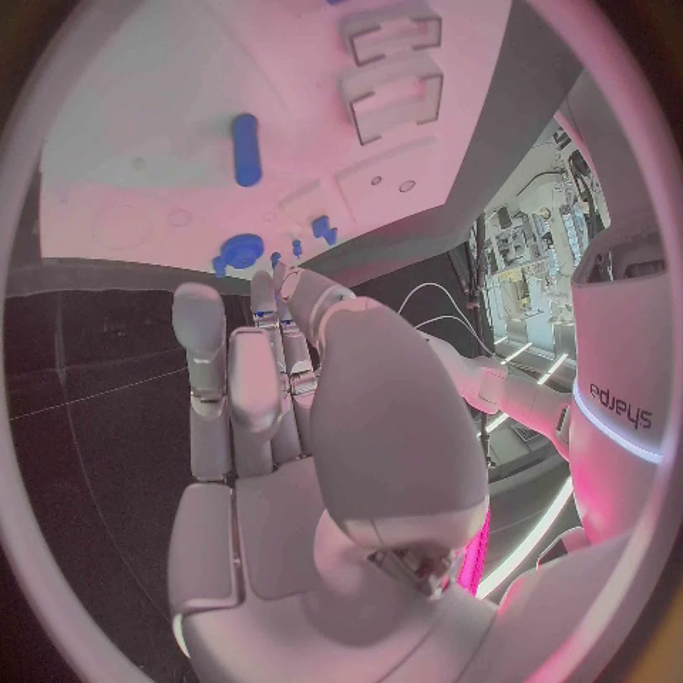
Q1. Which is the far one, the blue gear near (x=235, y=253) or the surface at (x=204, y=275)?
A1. The surface at (x=204, y=275).

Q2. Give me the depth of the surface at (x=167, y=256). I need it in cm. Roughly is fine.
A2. Approx. 18 cm.

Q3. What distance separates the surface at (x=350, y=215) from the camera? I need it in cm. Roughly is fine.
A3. Approx. 25 cm.

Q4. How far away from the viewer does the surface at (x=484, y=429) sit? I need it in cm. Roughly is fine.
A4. Approx. 54 cm.

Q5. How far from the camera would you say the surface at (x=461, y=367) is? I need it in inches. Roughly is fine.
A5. Approx. 15 in.

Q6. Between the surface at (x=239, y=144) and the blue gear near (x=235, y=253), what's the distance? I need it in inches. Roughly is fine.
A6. Approx. 6 in.

